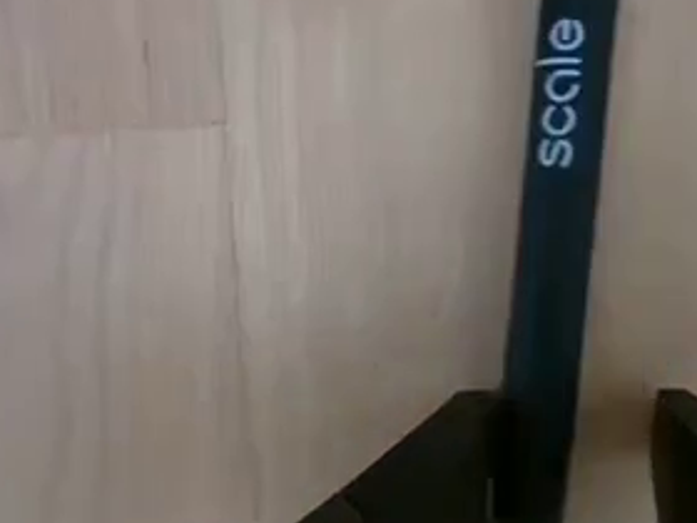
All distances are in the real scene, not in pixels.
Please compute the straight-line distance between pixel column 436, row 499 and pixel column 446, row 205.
About 3.9 cm apart.

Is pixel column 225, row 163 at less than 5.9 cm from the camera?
No

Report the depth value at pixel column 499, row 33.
It's roughly 9.8 cm from the lens.

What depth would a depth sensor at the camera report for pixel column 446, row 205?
The camera is 10.0 cm from pixel column 446, row 205.

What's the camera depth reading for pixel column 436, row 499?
The camera is 7.5 cm from pixel column 436, row 499.

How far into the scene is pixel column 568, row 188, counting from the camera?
Close to 9.1 cm.

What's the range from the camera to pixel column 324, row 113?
Its depth is about 10.1 cm.

